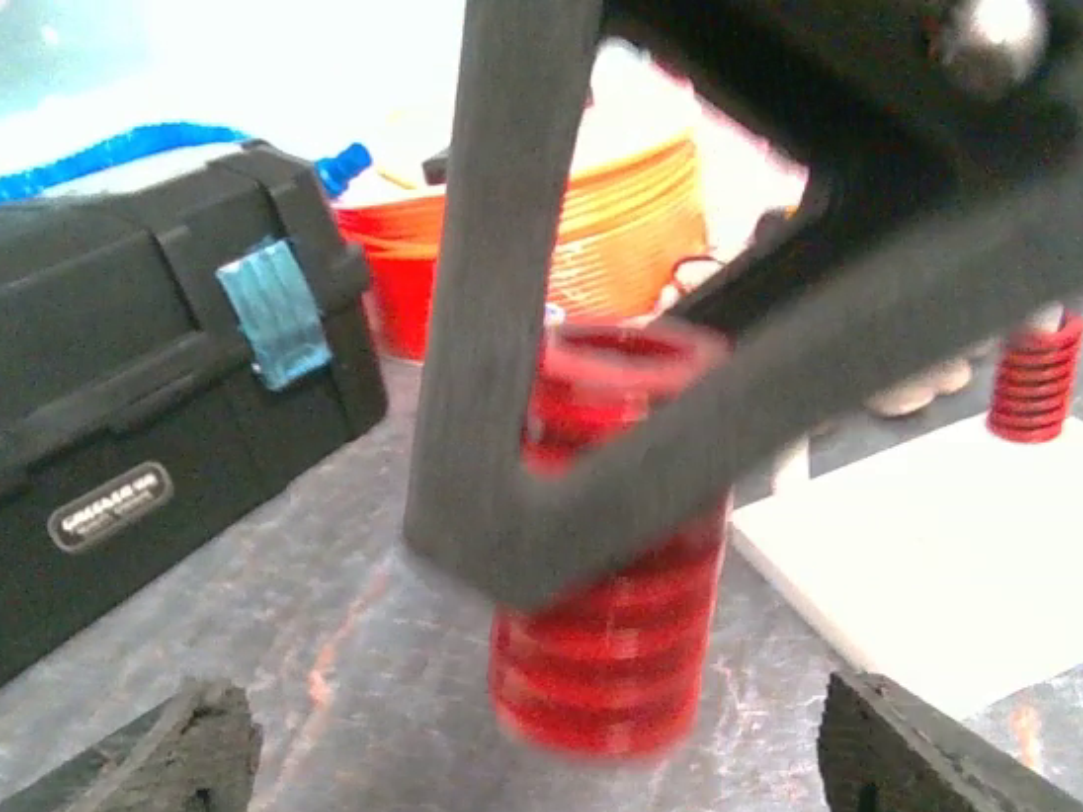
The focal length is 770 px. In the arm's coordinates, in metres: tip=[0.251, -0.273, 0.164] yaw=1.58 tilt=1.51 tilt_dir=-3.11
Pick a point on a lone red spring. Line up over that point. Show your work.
Lone red spring: pixel (1032, 376)
Going straight down, the gripper lands at: (546, 753)
Error right in the image: about 0.188 m
Error up in the image: about 0.240 m
Image right, in the arm's axes = (cos(yaw), sin(yaw)) = (cos(1.58), sin(1.58)) = (-0.009, 1.000)
Image up, in the arm's axes = (-sin(yaw), cos(yaw)) = (-1.000, -0.009)
Move = error right * image right + error up * image up = 0.188 * (-0.009, 1.000) + 0.240 * (-1.000, -0.009) = (-0.242, 0.186) m
Goal = tip + move = (0.251, -0.273) + (-0.242, 0.186) = (0.009, -0.087) m
Length of the move = sqrt((-0.242)^2 + 0.186^2) = 0.305 m
Lined up already (within 0.02 m)? 0.305 >= 0.02, so no
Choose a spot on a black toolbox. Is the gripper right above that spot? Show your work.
Black toolbox: pixel (93, 435)
Going straight down, the gripper lands at: (546, 753)
Error right in the image: about -0.230 m
Error up in the image: about 0.258 m
Image right, in the arm's axes = (cos(yaw), sin(yaw)) = (cos(1.58), sin(1.58)) = (-0.009, 1.000)
Image up, in the arm's axes = (-sin(yaw), cos(yaw)) = (-1.000, -0.009)
Move = error right * image right + error up * image up = -0.230 * (-0.009, 1.000) + 0.258 * (-1.000, -0.009) = (-0.256, -0.232) m
Goal = tip + move = (0.251, -0.273) + (-0.256, -0.232) = (-0.005, -0.505) m
Length of the move = sqrt((-0.256)^2 + (-0.232)^2) = 0.345 m
Lined up (within 0.02 m)? 0.345 >= 0.02, so no
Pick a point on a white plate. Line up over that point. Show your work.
White plate: pixel (963, 573)
Going straight down, the gripper lands at: (546, 753)
Error right in the image: about 0.129 m
Error up in the image: about 0.170 m
Image right, in the arm's axes = (cos(yaw), sin(yaw)) = (cos(1.58), sin(1.58)) = (-0.009, 1.000)
Image up, in the arm's axes = (-sin(yaw), cos(yaw)) = (-1.000, -0.009)
Move = error right * image right + error up * image up = 0.129 * (-0.009, 1.000) + 0.170 * (-1.000, -0.009) = (-0.171, 0.127) m
Goal = tip + move = (0.251, -0.273) + (-0.171, 0.127) = (0.080, -0.146) m
Length of the move = sqrt((-0.171)^2 + 0.127^2) = 0.213 m
Lined up already (within 0.02 m)? 0.213 >= 0.02, so no
